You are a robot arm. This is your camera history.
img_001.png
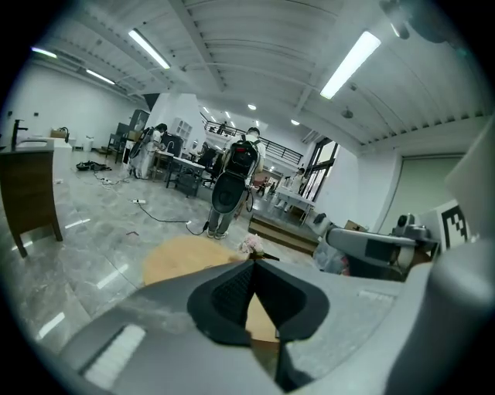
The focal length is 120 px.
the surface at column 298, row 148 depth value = 5.50 m
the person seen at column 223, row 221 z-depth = 1.56 m
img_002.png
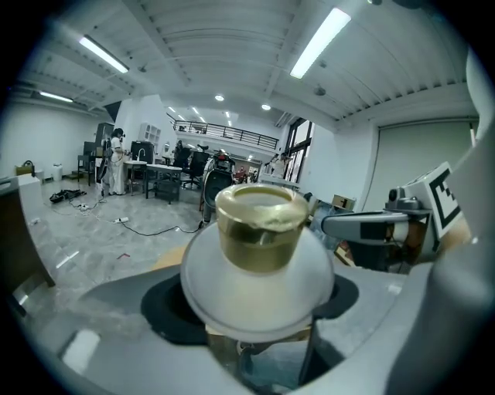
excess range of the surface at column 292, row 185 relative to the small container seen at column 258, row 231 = 3.01 m
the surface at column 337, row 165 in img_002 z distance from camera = 2.19 m
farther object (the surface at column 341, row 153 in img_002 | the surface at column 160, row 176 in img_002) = the surface at column 160, row 176 in img_002
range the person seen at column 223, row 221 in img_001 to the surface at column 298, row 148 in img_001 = 5.69 m
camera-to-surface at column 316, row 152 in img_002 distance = 3.02 m
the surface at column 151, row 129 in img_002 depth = 3.15 m
